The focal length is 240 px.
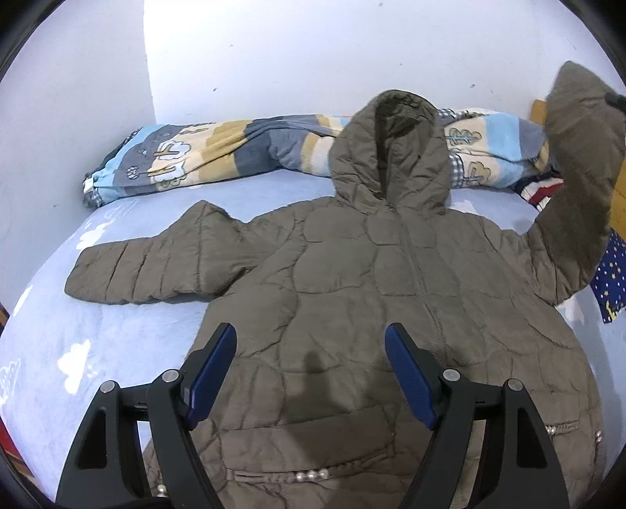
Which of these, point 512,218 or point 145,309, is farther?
point 512,218

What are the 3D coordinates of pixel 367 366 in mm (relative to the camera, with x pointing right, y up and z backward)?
(51, -94, -202)

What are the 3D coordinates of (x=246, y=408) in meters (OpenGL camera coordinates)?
(-0.057, -0.125, -0.176)

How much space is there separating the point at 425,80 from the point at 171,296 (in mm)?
1137

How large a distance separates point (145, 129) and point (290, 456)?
1.115m

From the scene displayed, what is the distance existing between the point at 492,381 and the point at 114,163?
1.013m

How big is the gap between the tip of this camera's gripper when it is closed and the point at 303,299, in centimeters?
12.8

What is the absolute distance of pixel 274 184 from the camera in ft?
1.839

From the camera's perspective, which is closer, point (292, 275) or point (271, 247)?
point (292, 275)

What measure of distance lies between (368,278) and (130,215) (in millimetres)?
625

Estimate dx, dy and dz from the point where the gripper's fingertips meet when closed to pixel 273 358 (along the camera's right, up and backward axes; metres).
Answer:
(-0.036, -0.054, -0.081)

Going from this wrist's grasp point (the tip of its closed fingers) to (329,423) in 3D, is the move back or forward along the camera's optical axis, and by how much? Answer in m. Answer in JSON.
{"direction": "forward", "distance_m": 0.035}

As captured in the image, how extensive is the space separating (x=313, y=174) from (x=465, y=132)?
1.599 ft

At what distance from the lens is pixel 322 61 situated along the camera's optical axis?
71.8cm

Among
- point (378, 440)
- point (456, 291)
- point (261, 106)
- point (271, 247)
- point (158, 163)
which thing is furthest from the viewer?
point (261, 106)

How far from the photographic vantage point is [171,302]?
0.296 m

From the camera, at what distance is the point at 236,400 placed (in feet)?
0.588

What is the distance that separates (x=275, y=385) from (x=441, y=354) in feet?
0.538

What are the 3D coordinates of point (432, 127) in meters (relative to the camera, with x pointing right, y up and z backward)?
(0.254, 0.286, -0.405)

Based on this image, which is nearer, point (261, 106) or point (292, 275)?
point (292, 275)

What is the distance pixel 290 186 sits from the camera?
54.7 centimetres

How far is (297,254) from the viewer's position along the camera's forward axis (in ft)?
1.047

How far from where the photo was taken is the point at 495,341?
0.206 meters

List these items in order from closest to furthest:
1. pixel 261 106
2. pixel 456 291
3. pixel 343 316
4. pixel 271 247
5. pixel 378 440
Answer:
pixel 378 440 < pixel 343 316 < pixel 456 291 < pixel 271 247 < pixel 261 106

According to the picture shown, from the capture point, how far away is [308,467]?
0.140m

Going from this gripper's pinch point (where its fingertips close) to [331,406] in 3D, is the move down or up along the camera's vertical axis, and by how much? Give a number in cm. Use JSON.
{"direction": "down", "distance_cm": 8.6}

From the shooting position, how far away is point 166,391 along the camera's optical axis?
6.1cm
